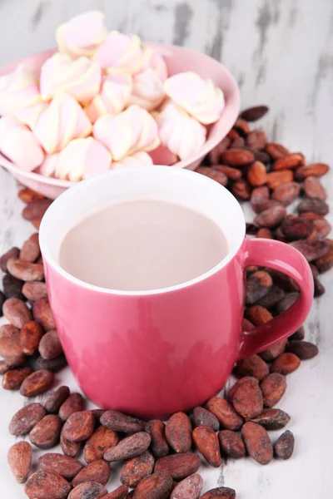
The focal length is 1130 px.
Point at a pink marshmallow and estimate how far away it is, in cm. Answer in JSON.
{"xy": [127, 132], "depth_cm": 58.6}
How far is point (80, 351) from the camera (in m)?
0.479
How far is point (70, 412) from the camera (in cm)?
50.0
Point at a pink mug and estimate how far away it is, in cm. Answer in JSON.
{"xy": [171, 318], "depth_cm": 45.4}
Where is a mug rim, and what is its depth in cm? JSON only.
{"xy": [129, 171], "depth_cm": 49.6}
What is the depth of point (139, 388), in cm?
48.3
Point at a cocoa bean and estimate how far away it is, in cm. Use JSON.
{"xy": [128, 447], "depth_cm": 47.6}
